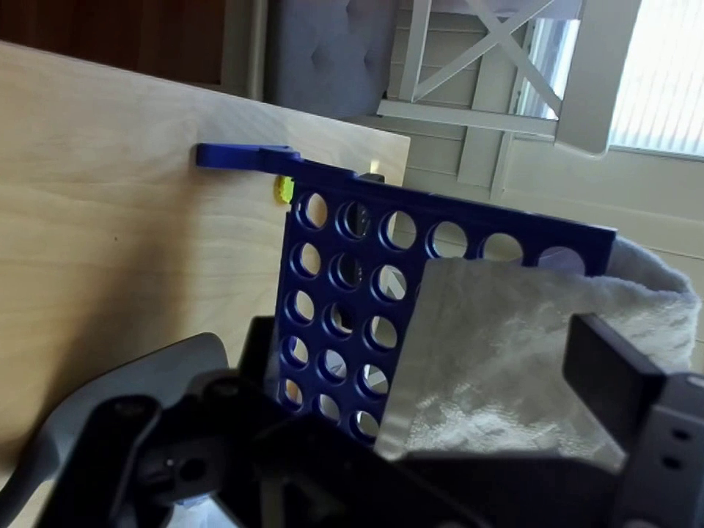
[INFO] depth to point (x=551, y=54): 123.5 cm
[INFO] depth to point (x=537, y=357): 25.9 cm
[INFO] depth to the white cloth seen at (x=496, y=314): 25.5 cm
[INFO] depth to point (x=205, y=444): 11.0 cm
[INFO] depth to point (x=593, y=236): 28.1 cm
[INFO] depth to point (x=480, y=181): 136.1 cm
